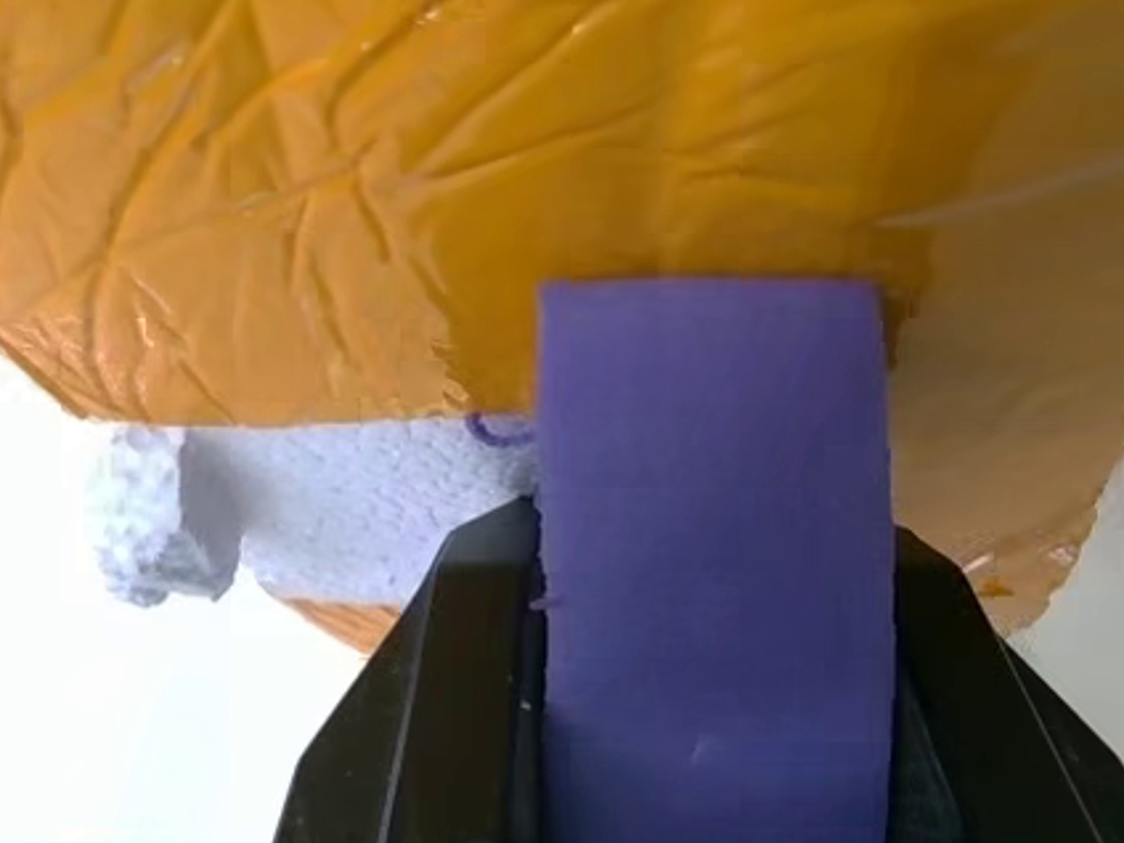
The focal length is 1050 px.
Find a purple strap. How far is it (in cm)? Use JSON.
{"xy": [714, 425], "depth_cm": 6.8}
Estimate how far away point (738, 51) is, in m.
0.062
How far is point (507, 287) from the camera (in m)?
0.074
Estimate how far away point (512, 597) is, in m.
0.077
